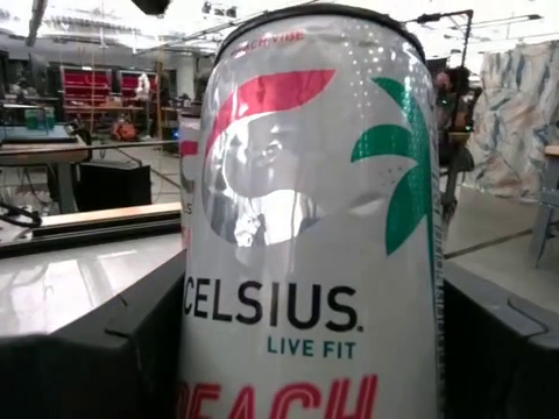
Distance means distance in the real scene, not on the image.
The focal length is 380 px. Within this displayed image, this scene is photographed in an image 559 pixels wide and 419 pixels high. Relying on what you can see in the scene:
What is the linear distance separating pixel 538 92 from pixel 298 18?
4394 mm

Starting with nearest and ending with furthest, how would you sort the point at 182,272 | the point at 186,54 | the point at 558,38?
the point at 182,272 < the point at 558,38 < the point at 186,54

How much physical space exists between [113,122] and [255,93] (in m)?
4.497

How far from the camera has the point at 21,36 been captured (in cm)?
344.5

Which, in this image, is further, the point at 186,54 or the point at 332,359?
the point at 186,54

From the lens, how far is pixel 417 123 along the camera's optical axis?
0.252 ft

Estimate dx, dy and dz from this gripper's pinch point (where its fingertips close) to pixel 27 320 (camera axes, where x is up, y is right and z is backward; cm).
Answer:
(-9.2, -25.7, -25.3)

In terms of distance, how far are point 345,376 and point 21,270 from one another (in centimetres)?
52.9

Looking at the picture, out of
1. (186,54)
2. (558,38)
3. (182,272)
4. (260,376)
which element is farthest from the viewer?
(186,54)

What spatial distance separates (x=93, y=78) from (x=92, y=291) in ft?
13.454

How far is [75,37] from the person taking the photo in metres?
3.766

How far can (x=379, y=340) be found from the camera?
0.208 ft

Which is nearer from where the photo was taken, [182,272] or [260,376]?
[260,376]

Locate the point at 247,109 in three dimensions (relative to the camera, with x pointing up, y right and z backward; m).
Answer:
(0.020, -0.006, -0.074)

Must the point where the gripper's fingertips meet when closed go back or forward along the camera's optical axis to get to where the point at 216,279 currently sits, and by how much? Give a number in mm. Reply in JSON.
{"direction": "back", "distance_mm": 41}

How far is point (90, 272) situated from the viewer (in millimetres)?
469

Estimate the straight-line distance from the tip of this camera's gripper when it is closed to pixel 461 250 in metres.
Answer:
3.029

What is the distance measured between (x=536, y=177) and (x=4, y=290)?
14.039ft

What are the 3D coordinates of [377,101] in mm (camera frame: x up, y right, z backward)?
(21, 19, -73)

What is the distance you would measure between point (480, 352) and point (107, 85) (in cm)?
453.9

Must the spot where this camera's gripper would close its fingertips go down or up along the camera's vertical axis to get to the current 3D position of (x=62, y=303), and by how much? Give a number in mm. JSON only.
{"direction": "down", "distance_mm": 84}

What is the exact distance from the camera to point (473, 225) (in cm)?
340.0

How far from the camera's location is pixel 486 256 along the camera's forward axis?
2.744 m

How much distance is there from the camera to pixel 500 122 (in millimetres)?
3892

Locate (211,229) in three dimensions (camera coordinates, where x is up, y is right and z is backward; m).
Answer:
(-0.004, -0.013, -0.073)

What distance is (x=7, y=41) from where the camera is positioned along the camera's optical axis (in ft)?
11.281
